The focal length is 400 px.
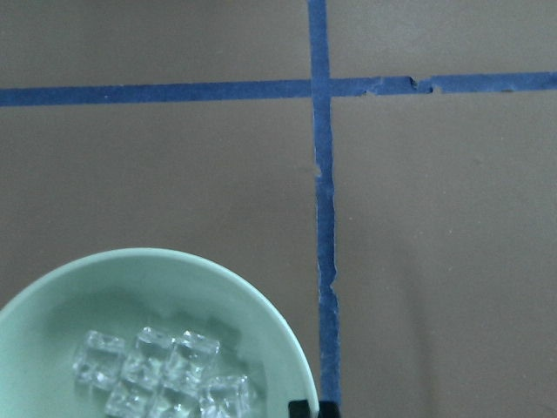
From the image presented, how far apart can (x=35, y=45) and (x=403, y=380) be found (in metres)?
0.261

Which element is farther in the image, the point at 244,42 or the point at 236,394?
the point at 244,42

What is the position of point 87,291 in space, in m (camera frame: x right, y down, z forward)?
(-0.086, 0.037, 0.180)

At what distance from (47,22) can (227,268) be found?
0.167 meters

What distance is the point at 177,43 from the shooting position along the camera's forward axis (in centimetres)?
21.7

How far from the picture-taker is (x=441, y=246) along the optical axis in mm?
205

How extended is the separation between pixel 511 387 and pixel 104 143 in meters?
0.241

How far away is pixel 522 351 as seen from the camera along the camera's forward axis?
0.653ft

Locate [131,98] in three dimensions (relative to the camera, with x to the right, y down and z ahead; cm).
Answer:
(-7.9, -5.8, 21.5)

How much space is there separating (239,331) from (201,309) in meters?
0.021

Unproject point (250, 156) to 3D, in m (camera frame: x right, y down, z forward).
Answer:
(-0.015, -0.027, 0.211)

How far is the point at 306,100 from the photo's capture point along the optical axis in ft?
0.699

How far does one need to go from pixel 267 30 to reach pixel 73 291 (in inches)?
6.37

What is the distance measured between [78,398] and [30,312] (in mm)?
49

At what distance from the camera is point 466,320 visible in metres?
0.201

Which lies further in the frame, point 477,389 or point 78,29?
point 78,29

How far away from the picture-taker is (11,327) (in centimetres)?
16.9

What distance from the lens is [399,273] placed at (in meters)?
0.204

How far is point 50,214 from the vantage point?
0.686 ft

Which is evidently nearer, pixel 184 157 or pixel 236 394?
pixel 236 394

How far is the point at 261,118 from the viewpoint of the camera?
21.2 cm
